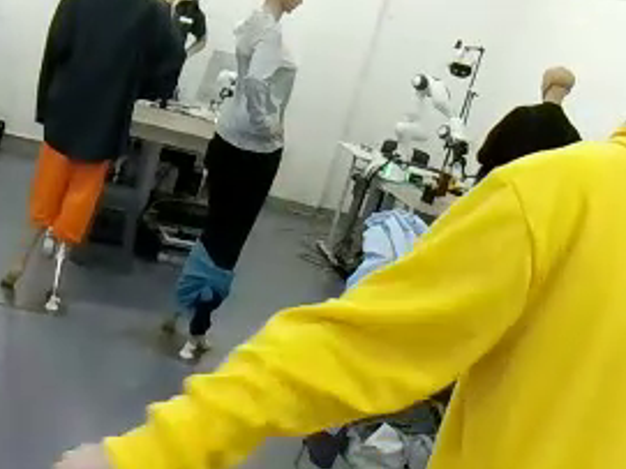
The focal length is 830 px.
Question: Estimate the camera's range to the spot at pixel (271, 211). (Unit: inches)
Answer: The spot at pixel (271, 211) sits about 249.7 in away.

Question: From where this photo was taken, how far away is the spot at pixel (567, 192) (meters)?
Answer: Depth: 0.667 m.

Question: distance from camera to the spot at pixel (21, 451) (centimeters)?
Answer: About 247.1 cm.

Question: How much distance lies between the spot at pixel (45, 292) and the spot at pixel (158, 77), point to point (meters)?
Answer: Roughly 1.098 m.

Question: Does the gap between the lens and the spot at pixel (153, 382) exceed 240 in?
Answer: No.

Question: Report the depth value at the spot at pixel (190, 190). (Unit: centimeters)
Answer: 512.3 cm or so.

